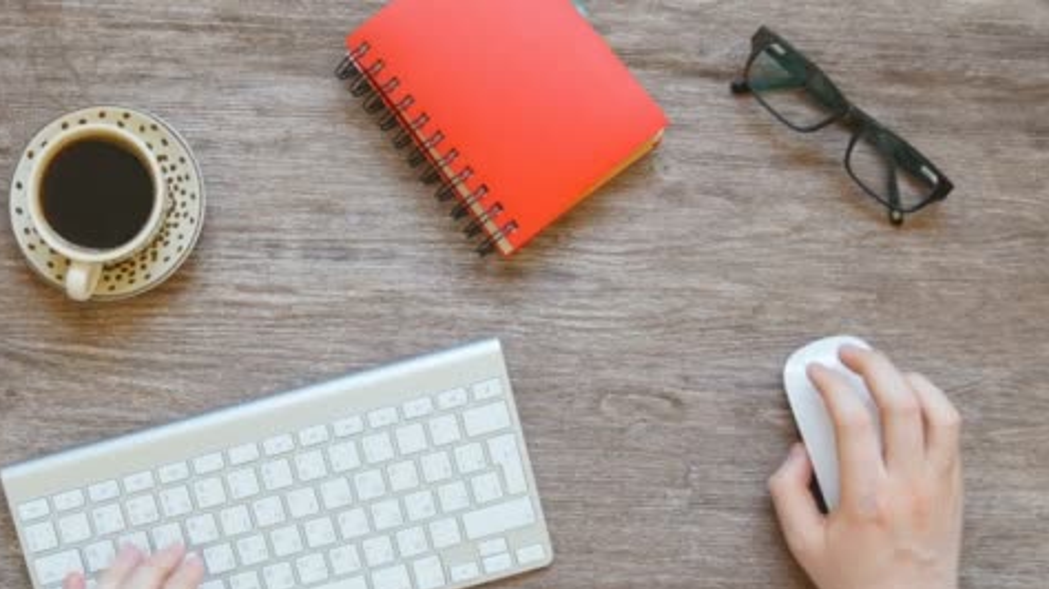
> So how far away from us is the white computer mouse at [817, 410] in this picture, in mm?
1096 mm
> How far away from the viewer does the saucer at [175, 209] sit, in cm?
107.8 cm
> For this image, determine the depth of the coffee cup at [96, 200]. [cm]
105.7 cm
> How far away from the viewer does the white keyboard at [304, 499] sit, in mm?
1083 mm
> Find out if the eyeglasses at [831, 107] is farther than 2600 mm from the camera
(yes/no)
no
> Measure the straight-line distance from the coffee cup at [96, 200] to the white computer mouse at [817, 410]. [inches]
16.1 in
